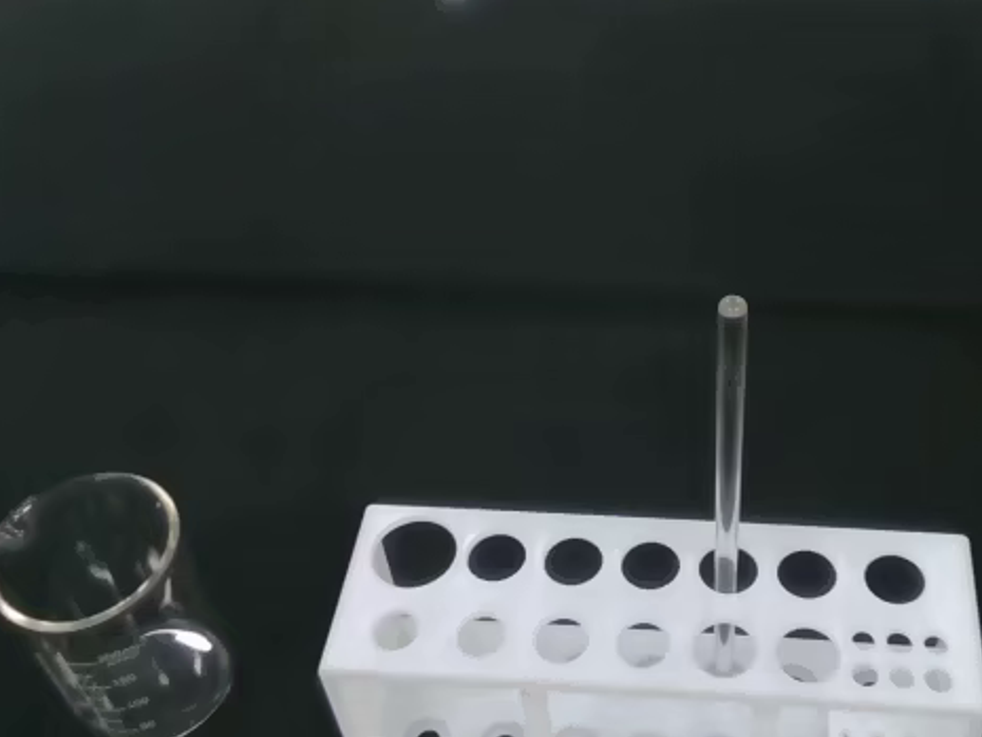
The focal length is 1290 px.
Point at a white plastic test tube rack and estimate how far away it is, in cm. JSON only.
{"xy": [524, 657], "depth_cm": 44.5}
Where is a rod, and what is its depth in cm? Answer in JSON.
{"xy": [729, 362], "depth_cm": 35.3}
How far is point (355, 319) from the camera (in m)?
0.69
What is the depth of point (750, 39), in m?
0.88
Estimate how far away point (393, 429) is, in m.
0.63
